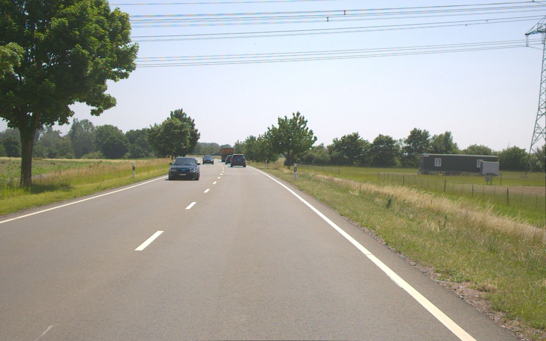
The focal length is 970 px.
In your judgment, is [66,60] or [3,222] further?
[66,60]

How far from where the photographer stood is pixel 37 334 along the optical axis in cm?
818

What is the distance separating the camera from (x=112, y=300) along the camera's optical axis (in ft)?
32.7

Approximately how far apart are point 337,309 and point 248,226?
36.2 ft

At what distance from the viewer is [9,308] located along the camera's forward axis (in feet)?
31.3

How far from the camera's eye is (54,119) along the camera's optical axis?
40.2 metres

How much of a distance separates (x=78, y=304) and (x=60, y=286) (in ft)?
4.47

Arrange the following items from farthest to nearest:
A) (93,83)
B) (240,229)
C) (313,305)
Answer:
(93,83) > (240,229) > (313,305)

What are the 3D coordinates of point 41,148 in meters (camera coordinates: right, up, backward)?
(-9.53, 0.77, -40.39)

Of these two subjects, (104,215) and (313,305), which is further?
(104,215)

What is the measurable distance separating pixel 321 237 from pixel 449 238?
2.61 metres

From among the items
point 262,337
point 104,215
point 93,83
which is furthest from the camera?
point 93,83

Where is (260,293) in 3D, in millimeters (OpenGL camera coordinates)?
(-113, -1370, -10636)

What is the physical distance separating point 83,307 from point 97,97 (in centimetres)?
3440

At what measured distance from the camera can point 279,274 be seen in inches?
488

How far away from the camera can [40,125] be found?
39.9 metres

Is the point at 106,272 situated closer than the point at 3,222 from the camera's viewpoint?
Yes

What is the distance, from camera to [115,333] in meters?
8.16

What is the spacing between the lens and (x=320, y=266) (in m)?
13.2

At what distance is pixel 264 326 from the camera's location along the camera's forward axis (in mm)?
8632

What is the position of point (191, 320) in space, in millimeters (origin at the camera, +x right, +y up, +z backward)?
(-723, -1385, -8868)

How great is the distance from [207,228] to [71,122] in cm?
2557

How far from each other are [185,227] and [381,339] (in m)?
11.8
